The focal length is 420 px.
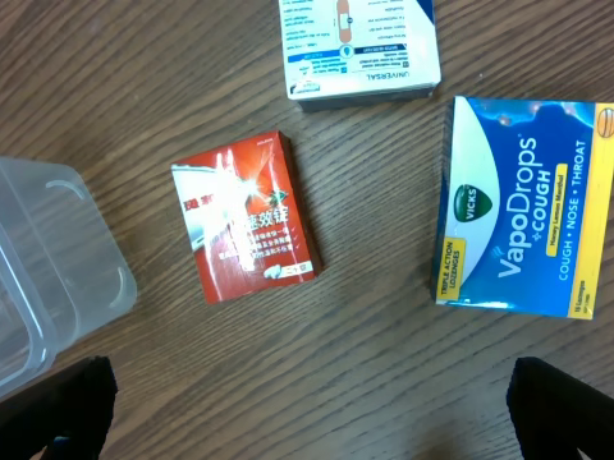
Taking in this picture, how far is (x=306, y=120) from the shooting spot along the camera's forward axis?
0.846ft

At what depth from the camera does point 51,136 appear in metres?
0.290

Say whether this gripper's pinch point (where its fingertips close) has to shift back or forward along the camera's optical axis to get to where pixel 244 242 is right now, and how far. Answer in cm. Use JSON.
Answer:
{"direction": "forward", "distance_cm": 14.4}

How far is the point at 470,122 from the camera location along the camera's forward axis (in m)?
0.216

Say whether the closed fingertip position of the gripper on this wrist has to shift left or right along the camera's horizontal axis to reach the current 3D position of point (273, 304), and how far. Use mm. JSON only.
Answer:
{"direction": "left", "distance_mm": 22}

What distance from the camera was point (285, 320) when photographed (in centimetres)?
27.3

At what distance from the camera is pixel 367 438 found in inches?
10.64

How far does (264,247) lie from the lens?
23.7 centimetres

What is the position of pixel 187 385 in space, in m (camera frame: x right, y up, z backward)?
(-0.084, -0.109, -0.290)

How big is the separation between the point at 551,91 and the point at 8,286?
11.70 inches

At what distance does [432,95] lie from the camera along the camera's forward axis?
0.243 m

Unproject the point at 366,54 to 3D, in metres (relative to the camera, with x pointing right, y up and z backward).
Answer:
(0.031, 0.091, -0.214)

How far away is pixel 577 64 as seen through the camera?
22.8 cm

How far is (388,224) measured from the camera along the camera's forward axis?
25.5 centimetres

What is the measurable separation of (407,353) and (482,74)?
0.173m

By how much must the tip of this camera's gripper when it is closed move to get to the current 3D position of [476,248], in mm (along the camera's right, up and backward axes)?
(90, 25, -124)

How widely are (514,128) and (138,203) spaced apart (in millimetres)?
236

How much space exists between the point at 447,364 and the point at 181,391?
0.181 m

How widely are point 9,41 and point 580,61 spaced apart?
0.369 m

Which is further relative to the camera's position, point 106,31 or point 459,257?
point 106,31

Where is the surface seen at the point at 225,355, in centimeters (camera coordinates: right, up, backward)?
(-5.5, -8.6, -28.2)

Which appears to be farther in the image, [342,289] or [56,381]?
[342,289]

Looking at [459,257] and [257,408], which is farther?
[257,408]

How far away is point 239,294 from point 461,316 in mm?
134

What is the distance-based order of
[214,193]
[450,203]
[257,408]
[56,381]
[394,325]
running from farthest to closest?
[257,408], [394,325], [214,193], [450,203], [56,381]

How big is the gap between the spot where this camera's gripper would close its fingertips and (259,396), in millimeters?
205

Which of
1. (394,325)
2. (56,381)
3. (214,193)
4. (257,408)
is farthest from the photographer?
(257,408)
